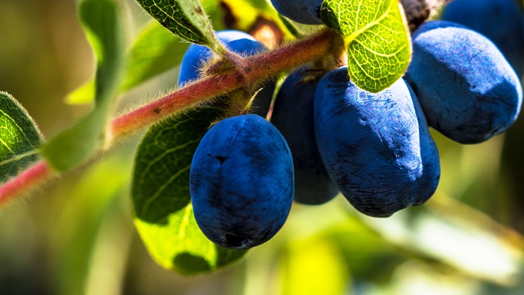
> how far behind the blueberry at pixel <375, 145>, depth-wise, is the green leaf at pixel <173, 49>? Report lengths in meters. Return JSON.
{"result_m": 0.035}
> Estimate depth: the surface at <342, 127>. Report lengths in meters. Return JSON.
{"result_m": 0.125}
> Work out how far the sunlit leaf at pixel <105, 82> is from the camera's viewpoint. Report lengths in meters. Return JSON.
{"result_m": 0.112}
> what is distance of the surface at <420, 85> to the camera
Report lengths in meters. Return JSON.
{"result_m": 0.133}
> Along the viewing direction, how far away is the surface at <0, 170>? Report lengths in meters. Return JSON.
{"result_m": 0.124}
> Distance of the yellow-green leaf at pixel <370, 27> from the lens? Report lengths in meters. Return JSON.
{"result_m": 0.123}
